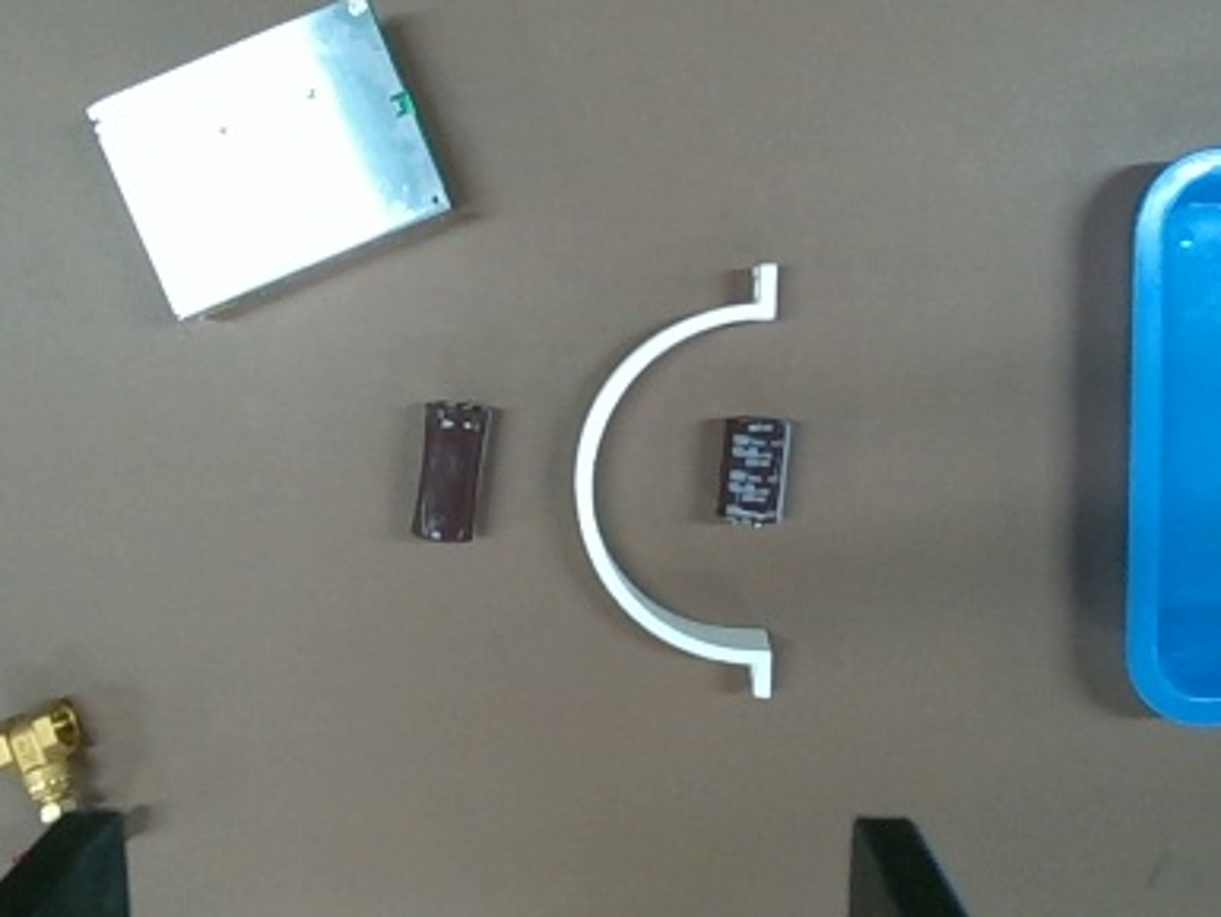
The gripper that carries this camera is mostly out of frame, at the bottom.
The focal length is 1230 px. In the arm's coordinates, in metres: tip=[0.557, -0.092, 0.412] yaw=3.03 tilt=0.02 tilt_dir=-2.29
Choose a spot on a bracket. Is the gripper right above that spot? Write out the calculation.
Bracket: pixel (591, 483)
Going straight down, the gripper lands at: (535, 487)
Gap right in the picture ≈ 0.026 m
Gap up in the picture ≈ 0.001 m
Picture right, in the arm's axes = (cos(yaw), sin(yaw)) = (cos(3.03), sin(3.03)) = (-0.994, 0.111)
Picture up, in the arm's axes = (-sin(yaw), cos(yaw)) = (-0.111, -0.994)
Move = gap right × picture right + gap up × picture up = 0.026 × (-0.994, 0.111) + 0.001 × (-0.111, -0.994) = (-0.026, 0.002) m
New position = tip + move = (0.557, -0.092) + (-0.026, 0.002) = (0.531, -0.090) m
Distance to move = √((-0.026)² + 0.002²) = 0.026 m
Lined up (within 0.02 m)? 0.026 ≥ 0.02, so no
